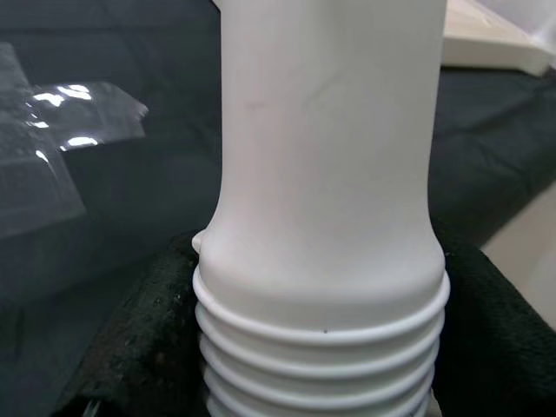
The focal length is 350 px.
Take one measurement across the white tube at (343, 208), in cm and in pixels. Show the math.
Physical span ≈ 3.7 cm
Endpoints: (217, 208), (426, 208)
Span in pixels = 426 - 217 = 209 px
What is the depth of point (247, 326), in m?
0.056
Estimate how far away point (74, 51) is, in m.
0.225
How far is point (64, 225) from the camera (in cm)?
14.9
